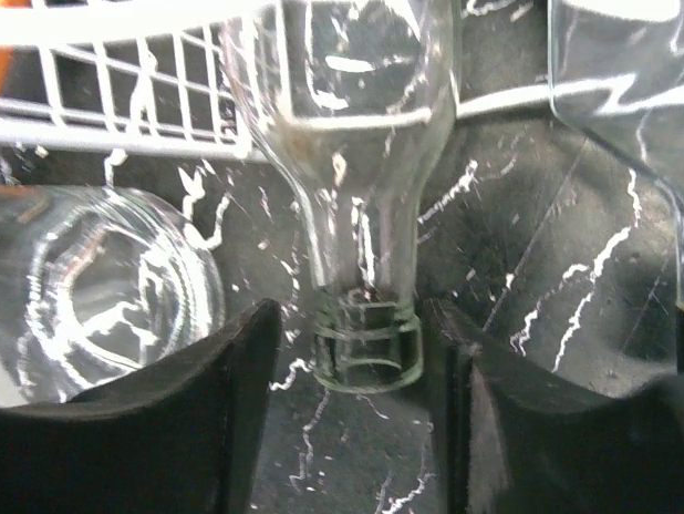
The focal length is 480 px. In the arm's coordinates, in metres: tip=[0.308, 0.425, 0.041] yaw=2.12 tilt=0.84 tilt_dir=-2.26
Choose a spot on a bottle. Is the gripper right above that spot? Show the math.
Bottle: at (64, 287)
Going straight down, the gripper lands at: (351, 309)
Error right in the image ≈ -0.134 m
Error up in the image ≈ -0.001 m
Image right, in the arm's axes = (cos(yaw), sin(yaw)) = (cos(2.12), sin(2.12)) = (-0.522, 0.853)
Image up, in the arm's axes = (-sin(yaw), cos(yaw)) = (-0.853, -0.522)
Move = error right × image right + error up × image up = -0.134 × (-0.522, 0.853) + (-0.001) × (-0.853, -0.522) = (0.071, -0.114) m
Target = tip + move = (0.308, 0.425) + (0.071, -0.114) = (0.379, 0.311) m
Length of the move = √(0.071² + (-0.114)²) = 0.134 m
Lined up (within 0.02 m)? 0.134 ≥ 0.02, so no
